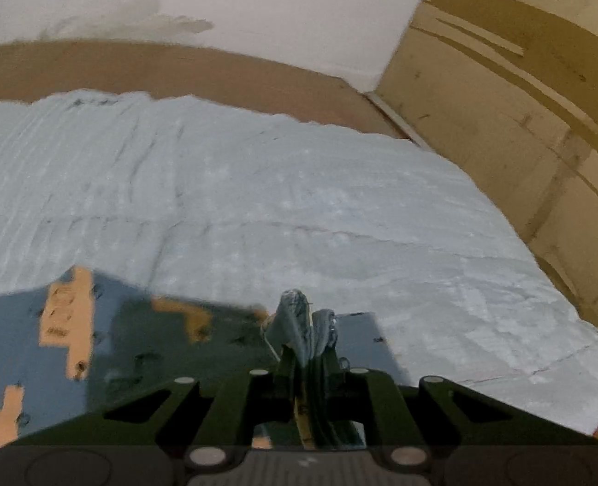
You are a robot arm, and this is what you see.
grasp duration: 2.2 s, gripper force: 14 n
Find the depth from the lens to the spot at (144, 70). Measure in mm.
About 747 millimetres.
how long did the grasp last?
the grasp lasted 2.2 s.
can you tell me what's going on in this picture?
a black gripper is holding a bunched-up bit of dark bluish fabric with orange patches, over a pale, wrinkled cover.
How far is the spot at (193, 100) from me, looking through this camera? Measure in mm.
About 516 millimetres.
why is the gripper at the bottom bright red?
it isn't red, the gripper is black.
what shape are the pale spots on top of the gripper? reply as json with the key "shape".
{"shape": "round"}
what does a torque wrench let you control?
how tightly a bolt is turned
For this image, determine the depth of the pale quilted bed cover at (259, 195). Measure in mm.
About 381 millimetres.
